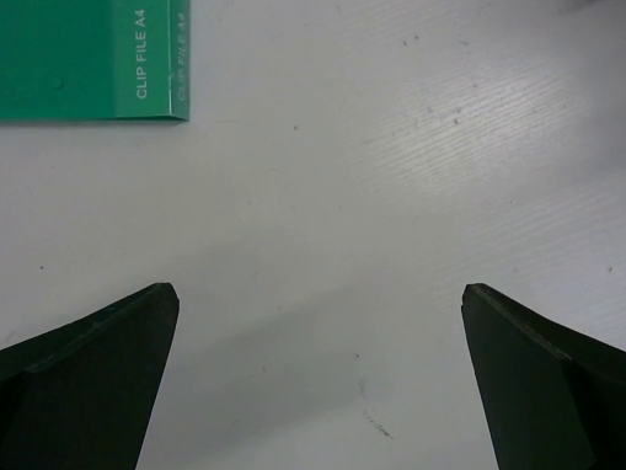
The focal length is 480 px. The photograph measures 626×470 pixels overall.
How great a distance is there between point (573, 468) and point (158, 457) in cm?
30.9

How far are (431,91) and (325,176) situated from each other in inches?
3.33

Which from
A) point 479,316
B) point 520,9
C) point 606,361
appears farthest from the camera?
point 520,9

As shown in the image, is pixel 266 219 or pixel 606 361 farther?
pixel 266 219

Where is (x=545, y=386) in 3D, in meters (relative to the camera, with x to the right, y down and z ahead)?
(0.044, 0.029, 0.089)

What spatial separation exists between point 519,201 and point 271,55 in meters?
0.18

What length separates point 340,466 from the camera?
0.32 metres

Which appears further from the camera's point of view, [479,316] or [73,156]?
[73,156]

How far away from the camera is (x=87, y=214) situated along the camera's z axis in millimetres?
318

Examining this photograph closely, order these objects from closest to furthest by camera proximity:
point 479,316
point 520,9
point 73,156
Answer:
point 479,316
point 520,9
point 73,156

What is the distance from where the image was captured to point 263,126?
307 mm

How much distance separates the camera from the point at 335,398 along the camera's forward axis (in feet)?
1.03

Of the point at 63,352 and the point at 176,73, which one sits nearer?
the point at 63,352

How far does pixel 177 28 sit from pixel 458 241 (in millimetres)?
216

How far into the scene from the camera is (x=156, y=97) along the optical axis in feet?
0.96

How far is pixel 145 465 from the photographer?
326 millimetres

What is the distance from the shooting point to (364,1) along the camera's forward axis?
11.72 inches

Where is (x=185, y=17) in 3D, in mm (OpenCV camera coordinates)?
(-79, -134, 301)

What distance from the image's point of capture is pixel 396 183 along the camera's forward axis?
30.3cm

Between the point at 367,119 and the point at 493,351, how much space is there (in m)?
0.21

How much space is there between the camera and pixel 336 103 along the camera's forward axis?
0.30 meters

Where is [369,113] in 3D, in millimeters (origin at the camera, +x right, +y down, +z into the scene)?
(36, -76, 301)

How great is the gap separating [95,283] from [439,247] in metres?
0.23
